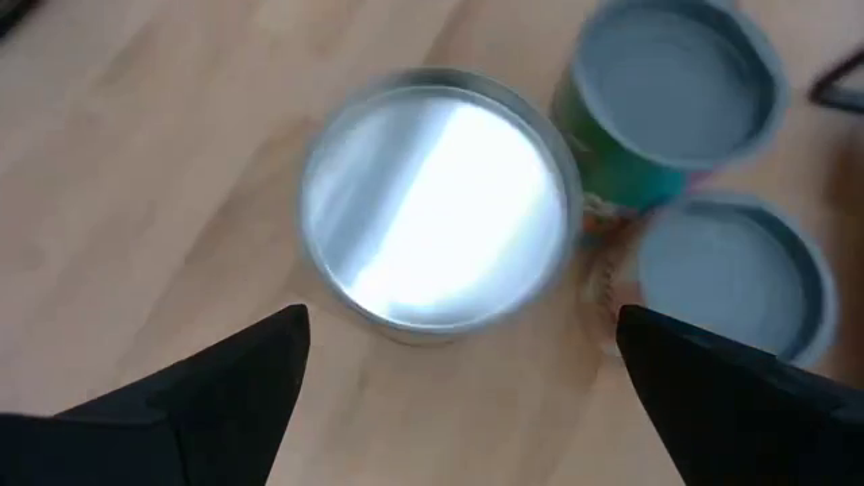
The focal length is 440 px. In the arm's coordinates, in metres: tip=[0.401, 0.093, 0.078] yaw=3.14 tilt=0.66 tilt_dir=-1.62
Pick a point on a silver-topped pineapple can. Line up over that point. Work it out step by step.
Silver-topped pineapple can: at (435, 215)
Going straight down, the gripper lands at: (471, 320)
Offset right in the picture ~ -0.009 m
Offset up in the picture ~ 0.023 m
Picture right, in the arm's axes = (cos(yaw), sin(yaw)) = (cos(3.14), sin(3.14)) = (-1.000, 0.002)
Picture up, in the arm's axes = (-sin(yaw), cos(yaw)) = (-0.002, -1.000)
Move = offset right * picture right + offset up * picture up = -0.009 * (-1.000, 0.002) + 0.023 * (-0.002, -1.000) = (0.009, -0.023) m
Goal = tip + move = (0.401, 0.093) + (0.009, -0.023) = (0.410, 0.070) m
Distance to move = sqrt(0.009**2 + (-0.023)**2) = 0.025 m
Lined up before moving (within 0.02 m)? 0.025 >= 0.02, so no
